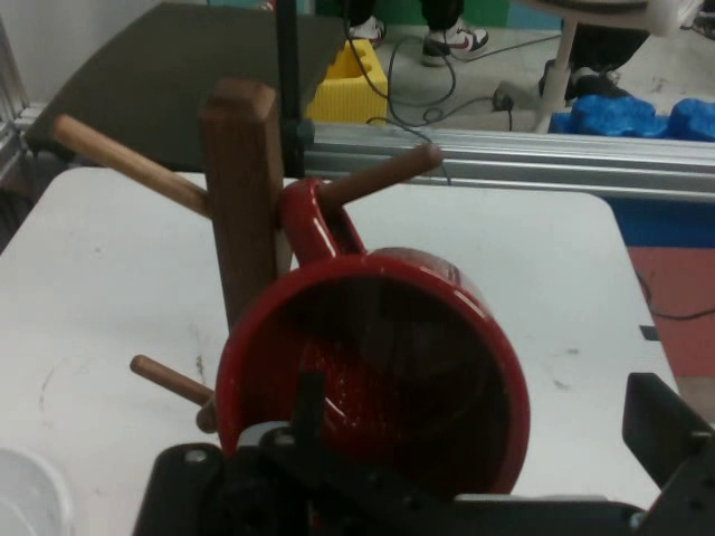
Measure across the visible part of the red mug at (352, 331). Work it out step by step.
Real size ≈ 8.3 cm
Opposite edges: (247, 311), (519, 365)
Size in pixels = √((519 - 247)² + (365 - 311)²) = 277 px
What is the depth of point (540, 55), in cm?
248.0
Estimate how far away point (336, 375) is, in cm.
26.5
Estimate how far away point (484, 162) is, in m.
0.893
